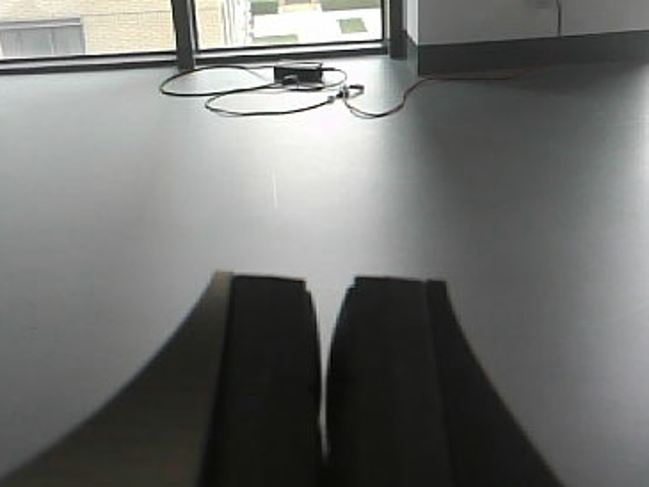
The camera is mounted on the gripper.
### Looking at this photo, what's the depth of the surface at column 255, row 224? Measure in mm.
2106 millimetres

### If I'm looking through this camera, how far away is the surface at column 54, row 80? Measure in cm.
308.7 centimetres

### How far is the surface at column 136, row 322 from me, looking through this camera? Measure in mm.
1769 millimetres

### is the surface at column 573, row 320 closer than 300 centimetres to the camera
yes

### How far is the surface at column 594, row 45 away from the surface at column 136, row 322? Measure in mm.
1983 millimetres

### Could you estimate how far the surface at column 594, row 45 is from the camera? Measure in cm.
300.8 centimetres

